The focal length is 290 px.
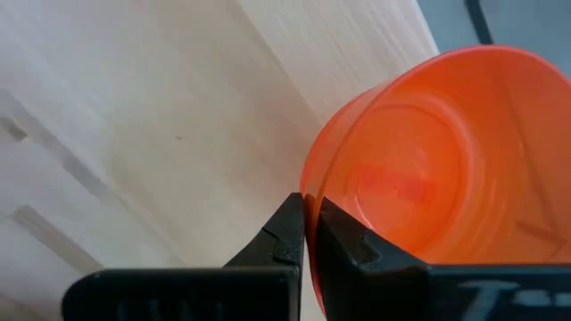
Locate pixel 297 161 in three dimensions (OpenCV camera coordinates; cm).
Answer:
(0.8, 0.0, 16.9)

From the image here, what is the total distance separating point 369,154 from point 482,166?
2.28 inches

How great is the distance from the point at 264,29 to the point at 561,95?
13.2 centimetres

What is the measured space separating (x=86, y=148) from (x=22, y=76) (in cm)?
3.9

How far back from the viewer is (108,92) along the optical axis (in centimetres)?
13.5

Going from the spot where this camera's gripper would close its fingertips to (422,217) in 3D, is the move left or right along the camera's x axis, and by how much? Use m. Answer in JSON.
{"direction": "right", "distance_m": 0.060}

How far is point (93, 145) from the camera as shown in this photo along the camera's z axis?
0.138 metres

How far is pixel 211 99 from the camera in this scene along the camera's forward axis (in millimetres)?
149

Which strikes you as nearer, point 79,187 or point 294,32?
point 294,32

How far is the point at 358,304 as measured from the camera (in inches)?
2.38

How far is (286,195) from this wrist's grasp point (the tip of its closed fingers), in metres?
0.063

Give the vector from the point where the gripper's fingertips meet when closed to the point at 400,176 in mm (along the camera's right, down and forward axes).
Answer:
(47, -12, 33)

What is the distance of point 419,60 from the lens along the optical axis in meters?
0.178

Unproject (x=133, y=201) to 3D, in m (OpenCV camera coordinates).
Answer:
(-0.077, 0.020, 0.148)

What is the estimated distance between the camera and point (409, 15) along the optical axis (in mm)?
171

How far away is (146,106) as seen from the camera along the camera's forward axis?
5.55 inches

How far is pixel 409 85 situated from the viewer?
12.7 cm

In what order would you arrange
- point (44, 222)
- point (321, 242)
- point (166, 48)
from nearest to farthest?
point (321, 242) → point (166, 48) → point (44, 222)

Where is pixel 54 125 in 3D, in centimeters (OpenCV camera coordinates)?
(-10.5, -1.7, 13.2)

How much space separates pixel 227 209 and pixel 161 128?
0.056 metres

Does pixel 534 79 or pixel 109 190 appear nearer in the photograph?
pixel 534 79

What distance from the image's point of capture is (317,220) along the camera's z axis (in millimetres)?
89

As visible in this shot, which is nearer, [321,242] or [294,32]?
[321,242]

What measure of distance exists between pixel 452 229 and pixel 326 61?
11.1cm

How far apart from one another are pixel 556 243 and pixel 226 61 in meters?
0.176

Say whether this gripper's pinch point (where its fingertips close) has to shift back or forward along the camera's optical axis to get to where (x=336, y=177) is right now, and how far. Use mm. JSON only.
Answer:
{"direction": "forward", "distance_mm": 26}

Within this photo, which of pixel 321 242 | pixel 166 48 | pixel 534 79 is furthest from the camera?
pixel 166 48
